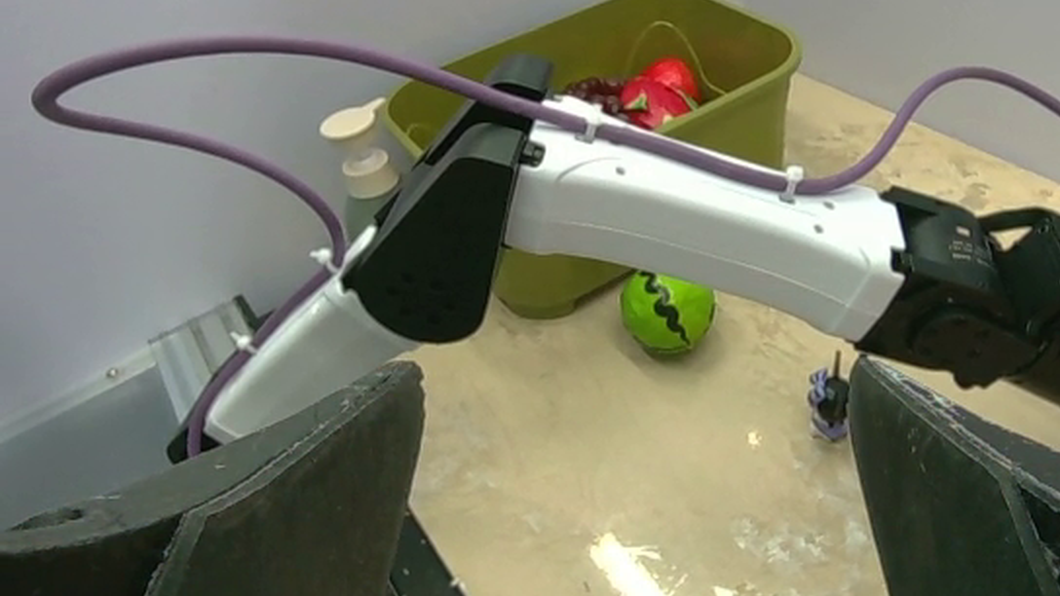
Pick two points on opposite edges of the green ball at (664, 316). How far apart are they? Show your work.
Real size: about 7.8 cm
Edge pixels: (620, 304), (708, 329)
Size in the image = sqrt((708 - 620)^2 + (329 - 304)^2) = 91 px
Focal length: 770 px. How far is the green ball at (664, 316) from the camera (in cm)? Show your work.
Depth = focal length * real size / size in the image = 770 * 7.8 / 91 = 66.0 cm
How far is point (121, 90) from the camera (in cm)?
65.9
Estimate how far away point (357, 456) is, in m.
0.115
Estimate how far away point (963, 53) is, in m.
0.823
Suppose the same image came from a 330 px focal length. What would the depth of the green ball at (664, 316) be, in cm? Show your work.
Depth = focal length * real size / size in the image = 330 * 7.8 / 91 = 28.3 cm
